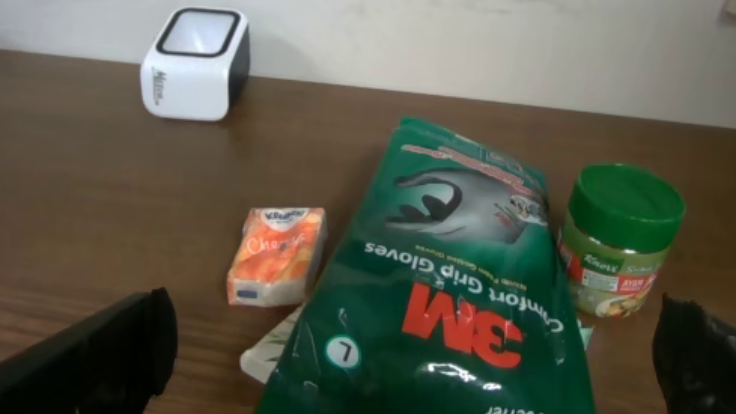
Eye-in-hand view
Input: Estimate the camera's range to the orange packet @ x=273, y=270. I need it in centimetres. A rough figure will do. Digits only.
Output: 31
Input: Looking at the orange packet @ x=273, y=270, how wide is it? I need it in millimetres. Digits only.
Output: 54
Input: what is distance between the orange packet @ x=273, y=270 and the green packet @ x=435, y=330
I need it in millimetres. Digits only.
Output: 128
